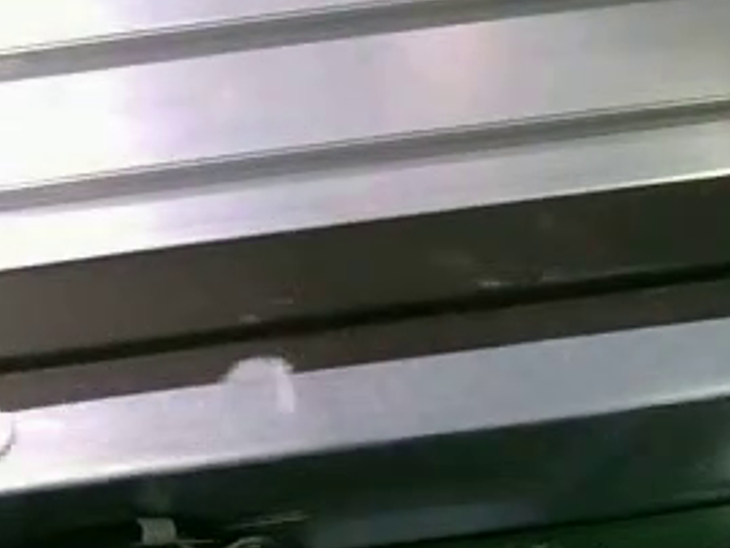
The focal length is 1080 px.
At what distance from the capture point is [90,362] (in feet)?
0.290

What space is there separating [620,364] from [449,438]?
0.015m

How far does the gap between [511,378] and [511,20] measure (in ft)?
0.729

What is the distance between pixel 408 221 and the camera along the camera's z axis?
0.091 meters

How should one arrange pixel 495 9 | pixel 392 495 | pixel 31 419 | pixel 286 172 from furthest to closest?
1. pixel 495 9
2. pixel 286 172
3. pixel 392 495
4. pixel 31 419

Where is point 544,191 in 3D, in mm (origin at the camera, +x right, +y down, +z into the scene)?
(44, -20, 272)

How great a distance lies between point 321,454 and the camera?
86 mm

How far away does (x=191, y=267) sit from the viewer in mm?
90

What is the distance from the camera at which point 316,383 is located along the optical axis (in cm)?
8.7

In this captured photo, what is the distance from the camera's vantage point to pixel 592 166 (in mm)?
275

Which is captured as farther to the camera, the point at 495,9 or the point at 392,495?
the point at 495,9

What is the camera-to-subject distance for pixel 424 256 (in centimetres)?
9.0

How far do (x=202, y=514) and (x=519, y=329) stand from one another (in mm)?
119

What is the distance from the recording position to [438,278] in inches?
3.50

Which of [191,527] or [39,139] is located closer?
[191,527]

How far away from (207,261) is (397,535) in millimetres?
148

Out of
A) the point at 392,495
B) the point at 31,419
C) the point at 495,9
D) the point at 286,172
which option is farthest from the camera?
the point at 495,9

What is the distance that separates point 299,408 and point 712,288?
0.035 metres

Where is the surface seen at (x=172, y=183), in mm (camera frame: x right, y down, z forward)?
(-48, -22, 275)

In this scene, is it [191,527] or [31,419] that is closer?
[31,419]

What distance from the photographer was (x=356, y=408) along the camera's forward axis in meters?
0.086

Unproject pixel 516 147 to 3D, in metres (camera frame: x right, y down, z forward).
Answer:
(0.038, -0.031, 0.278)

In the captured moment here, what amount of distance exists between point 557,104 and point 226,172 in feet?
0.282
